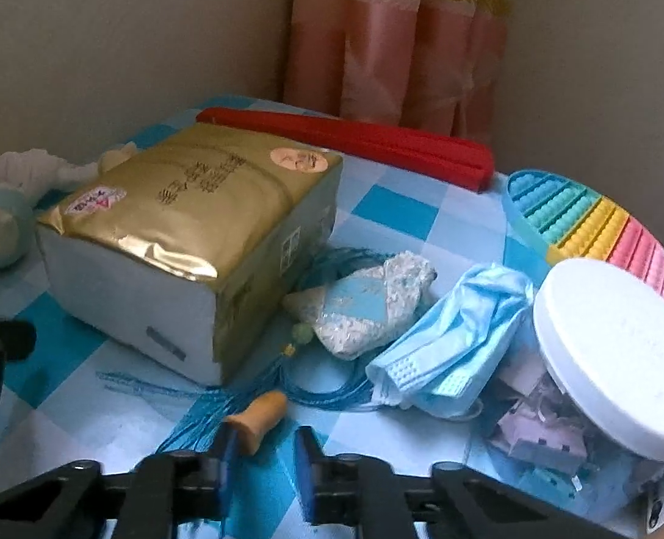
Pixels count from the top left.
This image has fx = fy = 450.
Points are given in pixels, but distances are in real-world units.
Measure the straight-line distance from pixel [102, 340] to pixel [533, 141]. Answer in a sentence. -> The distance separating pixel [102, 340] and pixel [533, 141] is roughly 107.8 centimetres.
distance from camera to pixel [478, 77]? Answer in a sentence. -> The camera sees pixel [478, 77] at a depth of 79.4 centimetres.
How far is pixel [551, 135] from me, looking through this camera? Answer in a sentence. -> The depth at pixel [551, 135] is 98.6 centimetres.
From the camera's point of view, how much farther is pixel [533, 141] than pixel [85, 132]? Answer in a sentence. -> The extra depth of pixel [533, 141] over pixel [85, 132] is 68.1 centimetres.
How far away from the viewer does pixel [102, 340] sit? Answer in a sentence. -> The camera's distance to pixel [102, 340] comes out to 19.3 centimetres.
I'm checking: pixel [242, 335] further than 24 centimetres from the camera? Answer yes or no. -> no
